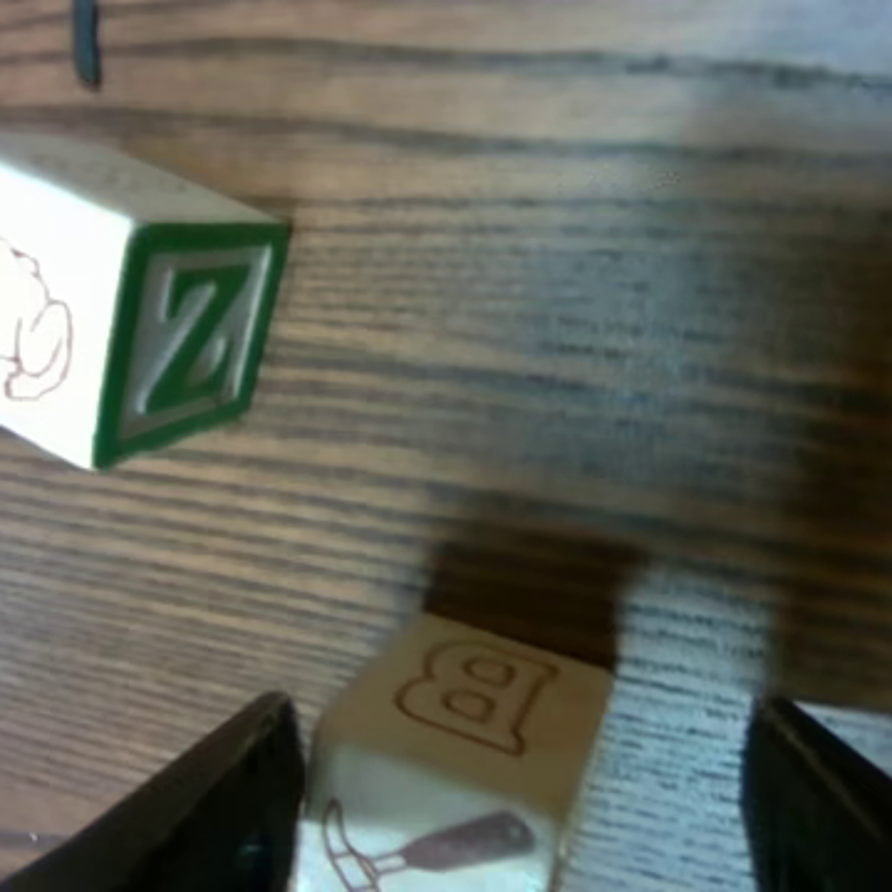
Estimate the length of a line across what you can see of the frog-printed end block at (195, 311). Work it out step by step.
Real size ~ 2.8 cm
Edges: (174, 439), (210, 224)
Size in the image = sqrt((210 - 174)**2 + (439 - 224)**2) = 218 px
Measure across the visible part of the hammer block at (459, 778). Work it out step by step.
Real size ~ 3.0 cm
Edges: (314, 739), (573, 809)
Size in the image = sqrt((573 - 314)**2 + (809 - 739)**2) = 268 px
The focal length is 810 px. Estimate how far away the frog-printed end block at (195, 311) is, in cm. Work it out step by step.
Depth = focal length * real size / size in the image = 810 * 2.8 / 218 = 10.4 cm
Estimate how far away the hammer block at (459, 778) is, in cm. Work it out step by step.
Depth = focal length * real size / size in the image = 810 * 3.0 / 268 = 9.1 cm
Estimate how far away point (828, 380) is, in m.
0.093
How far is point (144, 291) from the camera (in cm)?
8.8
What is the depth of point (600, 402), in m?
0.102
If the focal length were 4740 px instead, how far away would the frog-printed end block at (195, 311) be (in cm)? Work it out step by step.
Depth = focal length * real size / size in the image = 4740 * 2.8 / 218 = 60.9 cm
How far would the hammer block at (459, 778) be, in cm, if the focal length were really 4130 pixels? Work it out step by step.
Depth = focal length * real size / size in the image = 4130 * 3.0 / 268 = 46.2 cm
